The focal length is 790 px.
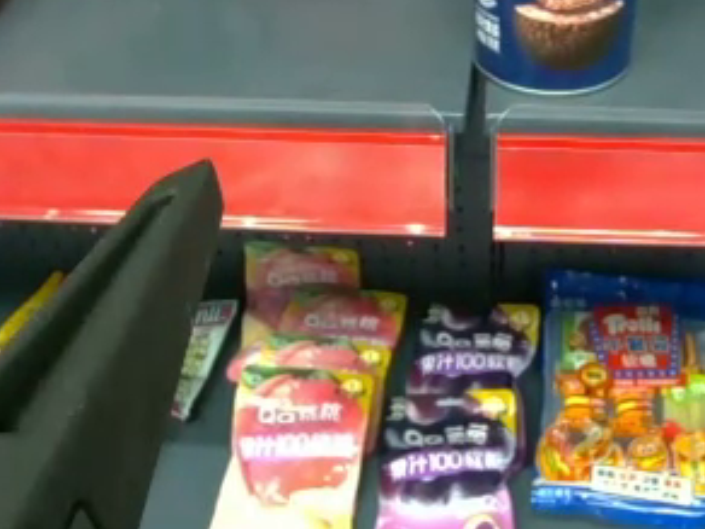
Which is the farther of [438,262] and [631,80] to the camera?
[438,262]

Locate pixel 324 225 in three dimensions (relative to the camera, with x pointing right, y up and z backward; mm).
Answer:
(-9, 15, -306)

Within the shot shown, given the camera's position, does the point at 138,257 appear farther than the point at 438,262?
No

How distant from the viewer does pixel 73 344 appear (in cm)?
9.4

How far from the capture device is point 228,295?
2.691ft

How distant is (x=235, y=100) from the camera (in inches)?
12.18

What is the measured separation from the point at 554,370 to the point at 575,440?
6.5cm

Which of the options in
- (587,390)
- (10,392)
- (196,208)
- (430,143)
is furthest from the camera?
(587,390)

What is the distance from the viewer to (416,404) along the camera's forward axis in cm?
67.3

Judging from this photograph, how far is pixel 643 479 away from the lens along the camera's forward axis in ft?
1.898

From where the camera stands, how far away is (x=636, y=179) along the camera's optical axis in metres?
0.275

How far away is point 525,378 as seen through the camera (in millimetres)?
674

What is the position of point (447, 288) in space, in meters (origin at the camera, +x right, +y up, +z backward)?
(0.095, -0.024, -0.766)

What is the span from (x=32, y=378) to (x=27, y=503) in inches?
0.71

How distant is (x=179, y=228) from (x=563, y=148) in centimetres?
19.7

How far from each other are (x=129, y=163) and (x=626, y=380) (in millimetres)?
464

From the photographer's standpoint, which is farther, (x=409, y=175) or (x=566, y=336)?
(x=566, y=336)

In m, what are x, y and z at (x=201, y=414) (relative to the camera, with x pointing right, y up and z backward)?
(-0.124, -0.127, -0.706)

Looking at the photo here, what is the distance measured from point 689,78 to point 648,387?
15.63 inches

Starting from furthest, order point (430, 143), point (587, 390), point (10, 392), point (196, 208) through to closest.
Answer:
point (587, 390), point (430, 143), point (196, 208), point (10, 392)

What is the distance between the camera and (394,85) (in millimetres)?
308

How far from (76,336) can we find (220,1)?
1.042 ft

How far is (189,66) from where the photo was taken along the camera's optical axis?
0.336 meters
